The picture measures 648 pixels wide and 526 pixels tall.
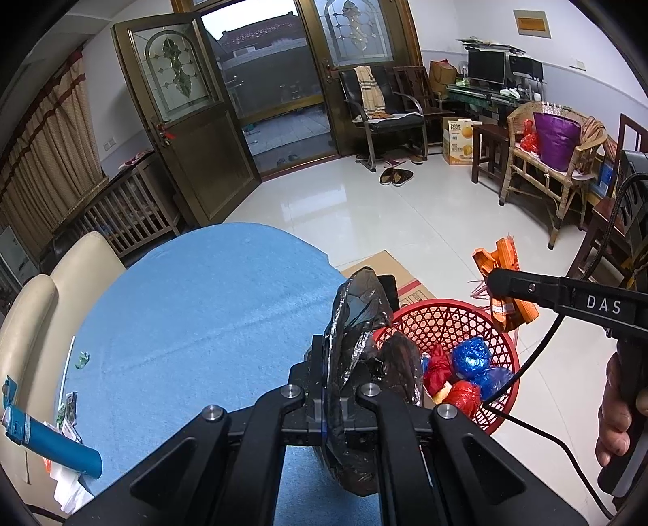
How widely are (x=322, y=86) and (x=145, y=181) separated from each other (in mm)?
1851

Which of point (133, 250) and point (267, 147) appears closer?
point (133, 250)

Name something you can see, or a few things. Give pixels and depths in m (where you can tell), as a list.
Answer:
- red mesh basket (453, 319)
- crumpled black plastic bag (357, 323): 0.110 m
- blue tube (53, 441)
- blue cloth (194, 316): 0.420 m

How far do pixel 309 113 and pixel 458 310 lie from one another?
266.5cm

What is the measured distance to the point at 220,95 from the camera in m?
1.66

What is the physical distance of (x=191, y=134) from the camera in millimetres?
1516

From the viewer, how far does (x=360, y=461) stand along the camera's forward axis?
8.1 centimetres

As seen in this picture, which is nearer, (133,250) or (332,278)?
(332,278)

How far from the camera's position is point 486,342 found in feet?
1.14

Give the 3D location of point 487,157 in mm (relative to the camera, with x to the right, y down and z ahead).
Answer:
(1361, -1009, 1561)

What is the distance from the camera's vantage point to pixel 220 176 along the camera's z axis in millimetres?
1941

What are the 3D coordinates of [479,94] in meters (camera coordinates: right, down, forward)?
(1.281, -1.515, 1.312)

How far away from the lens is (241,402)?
0.29 metres

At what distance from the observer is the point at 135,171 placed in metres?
1.42

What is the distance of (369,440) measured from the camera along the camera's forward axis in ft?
0.23

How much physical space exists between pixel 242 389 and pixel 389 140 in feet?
9.02

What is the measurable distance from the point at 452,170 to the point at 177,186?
2270 mm

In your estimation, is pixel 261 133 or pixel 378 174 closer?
pixel 378 174
